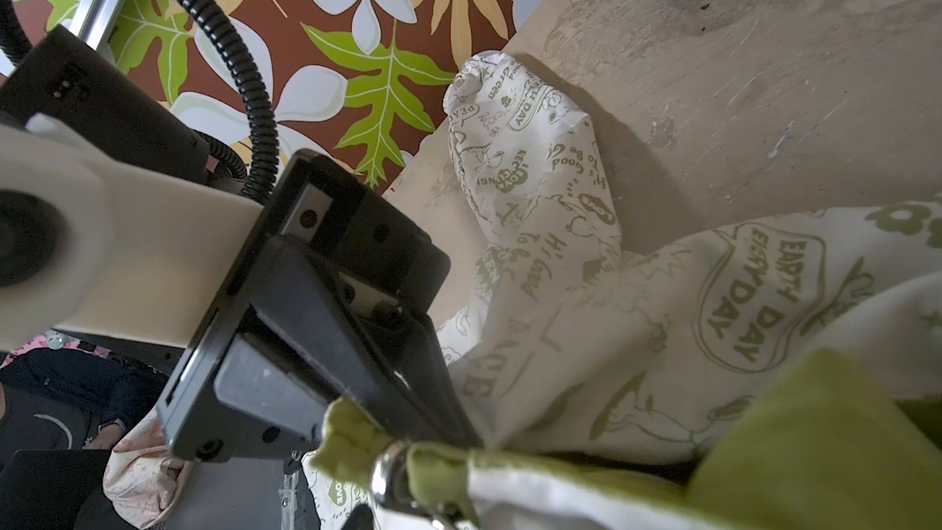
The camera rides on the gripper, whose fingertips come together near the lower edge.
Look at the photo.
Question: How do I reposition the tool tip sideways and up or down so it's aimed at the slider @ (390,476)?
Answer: left: 1.0cm, up: 2.4cm

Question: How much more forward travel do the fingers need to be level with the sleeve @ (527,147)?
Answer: approximately 37.2cm

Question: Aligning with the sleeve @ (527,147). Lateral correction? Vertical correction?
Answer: right: 8.6cm, up: 3.3cm

